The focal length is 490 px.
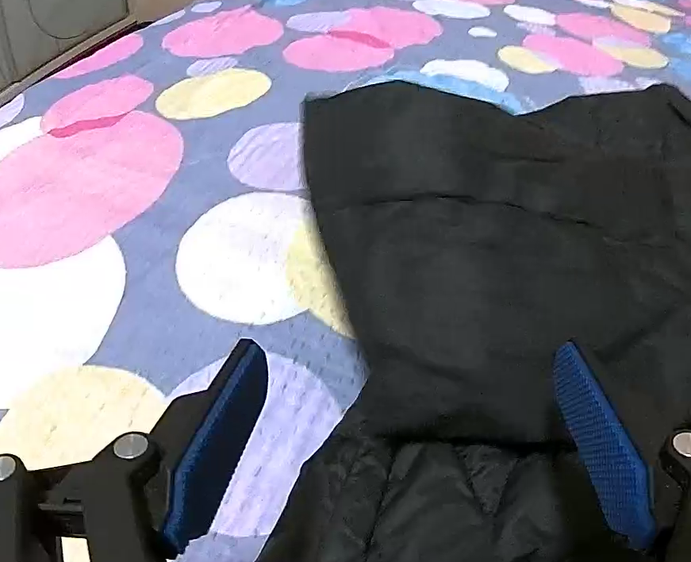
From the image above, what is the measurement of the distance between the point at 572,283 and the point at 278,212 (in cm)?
16.6

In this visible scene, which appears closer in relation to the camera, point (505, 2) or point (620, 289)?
point (620, 289)

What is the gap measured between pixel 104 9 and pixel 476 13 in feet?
6.76

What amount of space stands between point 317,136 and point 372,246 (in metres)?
0.08

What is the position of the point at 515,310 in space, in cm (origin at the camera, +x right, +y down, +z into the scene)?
(5.8, 1.1, 16.1)

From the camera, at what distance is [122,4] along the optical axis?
1950mm

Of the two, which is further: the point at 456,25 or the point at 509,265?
the point at 456,25

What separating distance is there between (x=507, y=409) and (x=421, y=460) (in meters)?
0.03

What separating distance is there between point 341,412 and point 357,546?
65 mm

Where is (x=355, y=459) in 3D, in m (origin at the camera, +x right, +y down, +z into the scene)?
(0.002, 0.060, 0.158)

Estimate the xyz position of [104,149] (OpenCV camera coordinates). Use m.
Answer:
(-0.182, -0.091, 0.323)

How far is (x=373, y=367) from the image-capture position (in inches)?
6.43

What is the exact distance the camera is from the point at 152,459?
0.08m

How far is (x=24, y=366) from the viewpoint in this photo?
199mm

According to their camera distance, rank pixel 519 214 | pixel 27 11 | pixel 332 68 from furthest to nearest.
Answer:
pixel 27 11 > pixel 332 68 > pixel 519 214

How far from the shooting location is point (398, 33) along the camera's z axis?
49.2 centimetres

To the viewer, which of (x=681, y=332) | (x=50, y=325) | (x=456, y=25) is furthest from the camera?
(x=456, y=25)

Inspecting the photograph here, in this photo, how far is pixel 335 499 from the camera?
0.14m

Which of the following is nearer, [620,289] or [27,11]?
[620,289]

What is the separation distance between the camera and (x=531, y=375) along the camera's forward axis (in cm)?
15.0

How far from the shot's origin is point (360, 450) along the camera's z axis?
160 millimetres

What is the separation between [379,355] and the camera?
16.4 cm

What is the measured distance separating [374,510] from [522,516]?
46 millimetres
